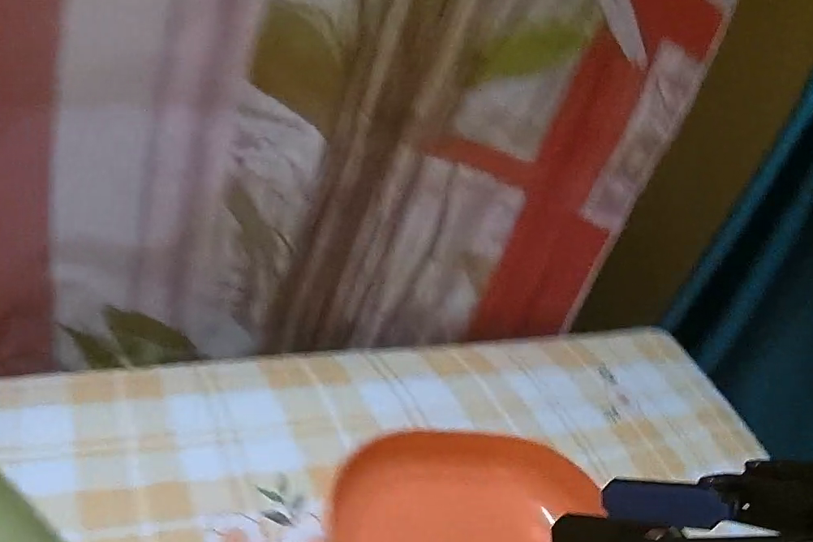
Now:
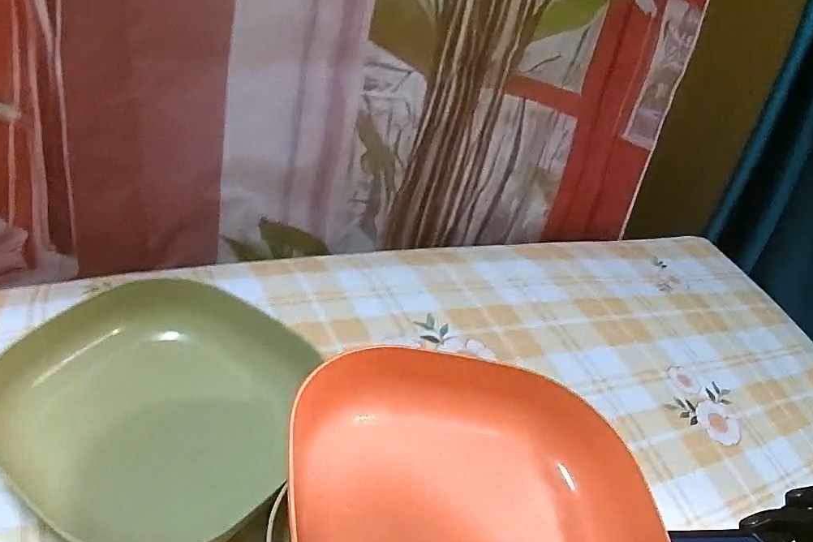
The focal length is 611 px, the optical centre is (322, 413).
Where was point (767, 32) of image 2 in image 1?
[767, 93]
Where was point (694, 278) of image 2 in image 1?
[649, 396]
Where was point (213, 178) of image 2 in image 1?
[45, 256]
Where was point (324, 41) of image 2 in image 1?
[184, 83]
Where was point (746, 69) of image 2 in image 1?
[736, 134]
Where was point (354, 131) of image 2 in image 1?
[221, 199]
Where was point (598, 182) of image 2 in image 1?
[543, 268]
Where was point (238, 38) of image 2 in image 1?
[67, 79]
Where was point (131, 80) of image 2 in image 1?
out of view
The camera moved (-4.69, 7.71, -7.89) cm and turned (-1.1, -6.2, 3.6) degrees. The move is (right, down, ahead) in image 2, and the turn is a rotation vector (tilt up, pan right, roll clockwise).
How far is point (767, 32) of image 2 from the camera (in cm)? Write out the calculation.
Match in image 1: (767, 93)
Lens distortion: too large to triangulate
Depth ~ 39.2 cm
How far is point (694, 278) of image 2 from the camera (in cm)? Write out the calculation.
Match in image 1: (649, 396)
Lens distortion: too large to triangulate
Depth ~ 43.1 cm
